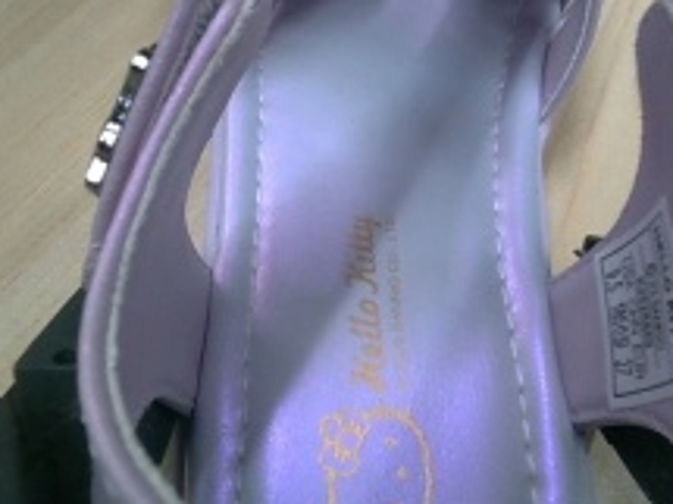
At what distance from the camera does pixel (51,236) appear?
11.8 cm
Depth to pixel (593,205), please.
12.5 cm
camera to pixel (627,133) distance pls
13.3 cm
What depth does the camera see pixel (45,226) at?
11.9 cm
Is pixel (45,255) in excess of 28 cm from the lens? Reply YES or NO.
NO
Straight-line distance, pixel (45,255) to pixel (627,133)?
11.1 cm
